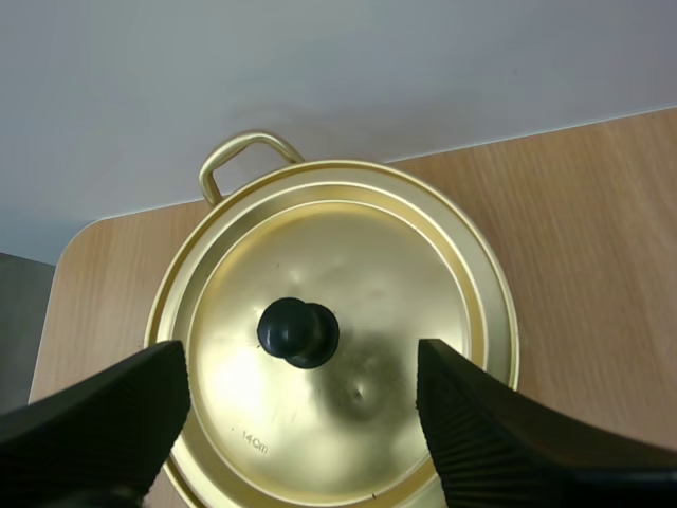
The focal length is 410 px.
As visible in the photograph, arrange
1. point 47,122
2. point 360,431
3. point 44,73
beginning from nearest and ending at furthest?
point 360,431
point 44,73
point 47,122

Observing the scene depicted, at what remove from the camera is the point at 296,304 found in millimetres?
158

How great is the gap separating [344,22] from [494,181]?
0.442 ft

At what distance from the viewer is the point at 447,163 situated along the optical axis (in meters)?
0.27

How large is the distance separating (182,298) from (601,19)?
22.9 centimetres

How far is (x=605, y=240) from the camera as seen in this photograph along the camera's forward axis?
22.4 centimetres

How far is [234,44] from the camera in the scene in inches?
7.09

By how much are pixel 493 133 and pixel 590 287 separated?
109mm

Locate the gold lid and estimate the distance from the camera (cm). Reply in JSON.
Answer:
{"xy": [360, 274], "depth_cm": 18.5}

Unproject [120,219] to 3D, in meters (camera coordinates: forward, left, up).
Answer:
(0.349, 0.193, 0.029)

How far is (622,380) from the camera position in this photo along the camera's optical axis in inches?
7.97

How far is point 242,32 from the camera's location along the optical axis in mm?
174

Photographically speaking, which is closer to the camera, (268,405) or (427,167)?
(268,405)

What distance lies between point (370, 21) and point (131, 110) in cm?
13.5

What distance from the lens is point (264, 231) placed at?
20.9 centimetres

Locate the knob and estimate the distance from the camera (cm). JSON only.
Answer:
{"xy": [299, 330], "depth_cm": 15.4}

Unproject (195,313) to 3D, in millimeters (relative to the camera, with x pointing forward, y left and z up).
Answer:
(204, 75, -30)

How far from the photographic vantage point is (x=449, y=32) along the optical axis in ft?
0.59

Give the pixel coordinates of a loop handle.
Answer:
(240,157)

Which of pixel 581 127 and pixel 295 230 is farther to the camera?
pixel 581 127
